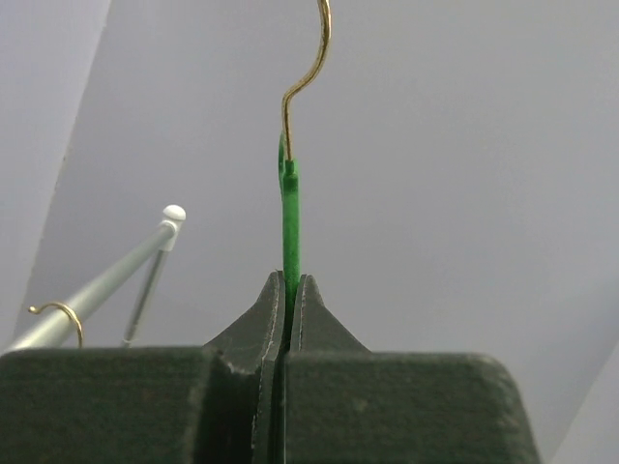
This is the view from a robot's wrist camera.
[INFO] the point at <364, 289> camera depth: 75.0 cm
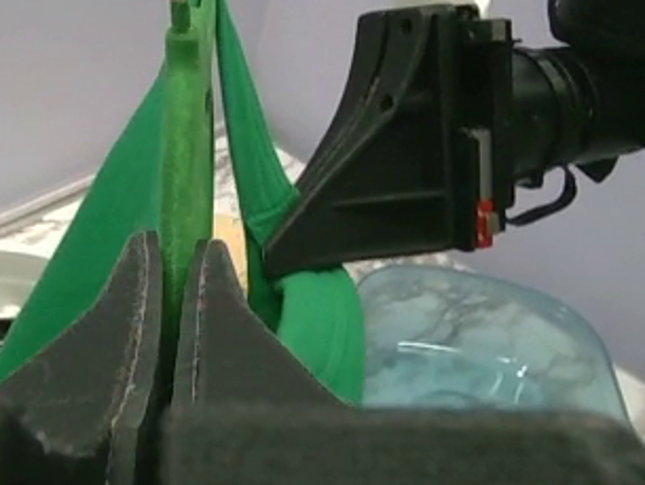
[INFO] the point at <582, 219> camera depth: 97.3 cm
